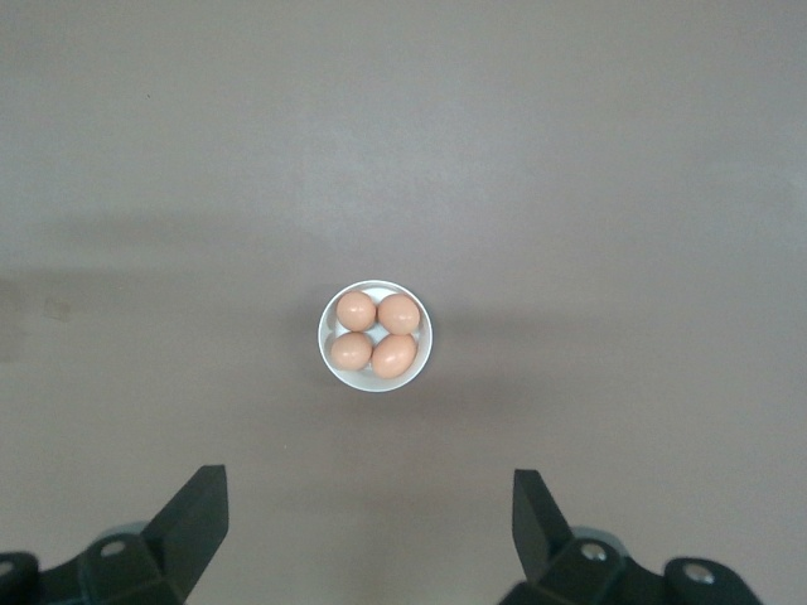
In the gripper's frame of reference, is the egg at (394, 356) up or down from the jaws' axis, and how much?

35 mm down.

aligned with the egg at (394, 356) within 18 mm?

No.

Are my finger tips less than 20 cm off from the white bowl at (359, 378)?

No.

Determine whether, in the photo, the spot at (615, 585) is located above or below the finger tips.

Below.

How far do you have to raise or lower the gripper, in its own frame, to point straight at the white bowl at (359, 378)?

61 mm down.

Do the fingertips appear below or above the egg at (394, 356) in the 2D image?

Below.

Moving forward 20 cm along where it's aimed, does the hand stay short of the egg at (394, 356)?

Yes.

